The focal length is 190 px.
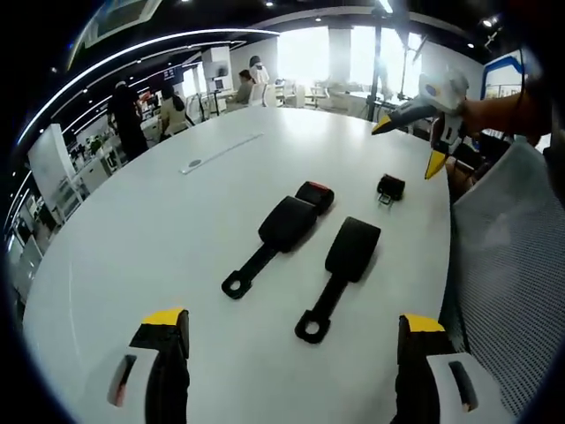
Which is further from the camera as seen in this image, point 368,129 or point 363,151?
point 368,129

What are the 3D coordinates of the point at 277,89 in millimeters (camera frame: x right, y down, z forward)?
(-314, -2915, 3245)

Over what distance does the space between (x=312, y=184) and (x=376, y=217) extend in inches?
4.40

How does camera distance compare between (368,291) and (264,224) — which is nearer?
(368,291)

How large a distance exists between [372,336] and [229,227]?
0.229 m

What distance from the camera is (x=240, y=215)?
0.906ft

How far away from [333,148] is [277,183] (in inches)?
8.03

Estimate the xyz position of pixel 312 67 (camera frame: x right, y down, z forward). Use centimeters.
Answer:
(43.4, -331.2, 287.7)

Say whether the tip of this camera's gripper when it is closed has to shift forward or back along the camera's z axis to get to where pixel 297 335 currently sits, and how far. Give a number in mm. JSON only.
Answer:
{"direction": "forward", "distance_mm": 42}

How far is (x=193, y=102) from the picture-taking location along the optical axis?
5.250 ft

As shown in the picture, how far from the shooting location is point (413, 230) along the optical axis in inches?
9.63

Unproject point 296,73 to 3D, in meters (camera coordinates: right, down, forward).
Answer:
(0.085, -3.284, 3.076)

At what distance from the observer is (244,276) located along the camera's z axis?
0.664 ft

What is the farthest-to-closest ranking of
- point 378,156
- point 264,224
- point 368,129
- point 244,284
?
point 368,129
point 378,156
point 264,224
point 244,284

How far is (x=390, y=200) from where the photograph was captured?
11.52 inches

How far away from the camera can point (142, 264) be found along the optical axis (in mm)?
206

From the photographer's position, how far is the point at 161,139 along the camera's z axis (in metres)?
1.645

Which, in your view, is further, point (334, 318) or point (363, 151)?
point (363, 151)

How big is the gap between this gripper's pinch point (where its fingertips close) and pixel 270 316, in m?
0.068

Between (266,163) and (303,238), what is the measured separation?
217mm

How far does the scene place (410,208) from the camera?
0.281m

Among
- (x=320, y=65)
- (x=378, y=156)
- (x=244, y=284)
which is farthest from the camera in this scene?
(x=320, y=65)

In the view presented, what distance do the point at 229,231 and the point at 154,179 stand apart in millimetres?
329

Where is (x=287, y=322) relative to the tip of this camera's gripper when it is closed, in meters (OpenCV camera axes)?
(-0.008, 0.037, 0.051)

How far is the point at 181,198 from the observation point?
31.1 centimetres

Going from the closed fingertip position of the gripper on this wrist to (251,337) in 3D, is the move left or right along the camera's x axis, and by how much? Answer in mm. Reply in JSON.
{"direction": "left", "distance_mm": 43}

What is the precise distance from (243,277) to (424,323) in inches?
7.09
